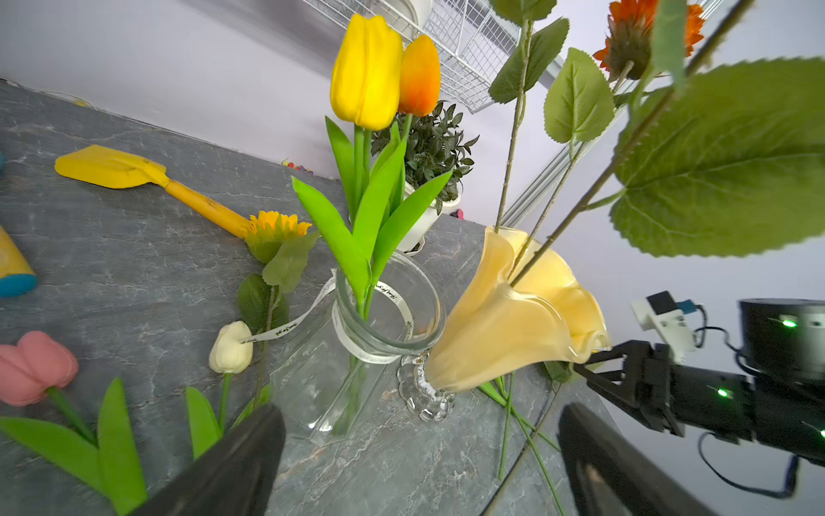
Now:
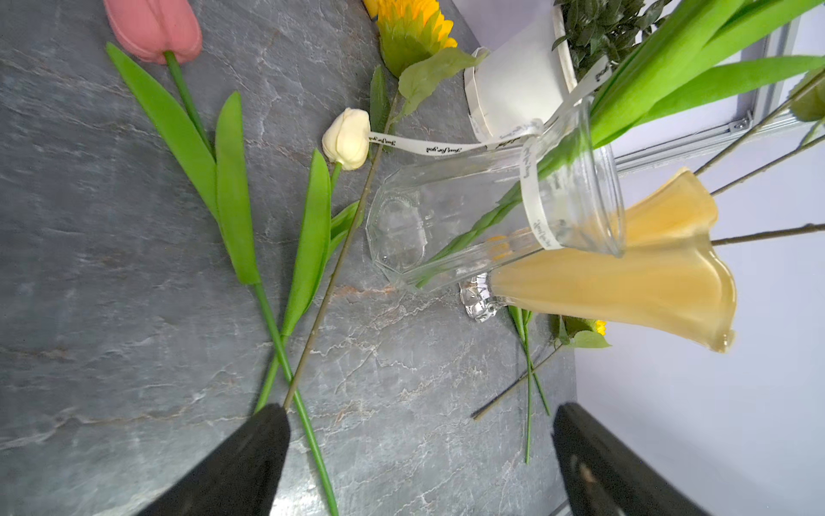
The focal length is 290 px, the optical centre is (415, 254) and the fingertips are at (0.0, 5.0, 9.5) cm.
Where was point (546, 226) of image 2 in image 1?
[380, 344]
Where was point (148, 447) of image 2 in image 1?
out of view
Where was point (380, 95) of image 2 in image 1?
[251, 299]
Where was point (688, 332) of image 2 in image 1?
[552, 355]
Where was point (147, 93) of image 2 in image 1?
[28, 434]
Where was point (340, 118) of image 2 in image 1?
[218, 338]
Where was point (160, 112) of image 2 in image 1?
[41, 442]
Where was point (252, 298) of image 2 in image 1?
out of view
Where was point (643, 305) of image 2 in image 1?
[518, 347]
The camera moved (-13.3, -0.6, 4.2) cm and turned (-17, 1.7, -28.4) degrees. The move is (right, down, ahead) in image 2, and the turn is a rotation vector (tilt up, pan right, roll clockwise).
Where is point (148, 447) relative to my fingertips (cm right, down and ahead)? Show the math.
Same point in image 1: out of view, so can't triangulate
Estimated depth: about 14.1 cm
Right of the camera: about -13.0 cm
Down from the camera: about 8.8 cm
Offset = (right, down, depth) - fingertips = (-13.0, 8.8, 14.1) - (0.0, 5.0, 9.5) = (-13.0, 3.8, 4.6) cm
Between the fingers? no
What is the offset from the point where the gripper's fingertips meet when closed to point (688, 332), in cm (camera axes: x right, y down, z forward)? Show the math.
Same point in image 1: (552, 355)
Lens distortion: small
Corrected for the turn = (552, 355) rotated by (17, -1.7, 28.4) degrees = (493, 313)
Disparity in x = 493 - 688 = -195 px
Pixels from centre = 493 - 415 = 78 px
Depth = (focal length * move right - pixels from centre * move ahead) / disparity = (290 * (-13.3) - 78 * 4.2) / (-195) = (-3857 - 327.6) / (-195) = -4184.6 / (-195) = 21.5 cm
Right of the camera: about 20.3 cm
Down from the camera: about 5.4 cm
Offset = (right, down, depth) - fingertips = (20.3, 5.4, 21.5) - (0.0, 5.0, 9.5) = (20.3, 0.4, 12.0) cm
Between the fingers? no
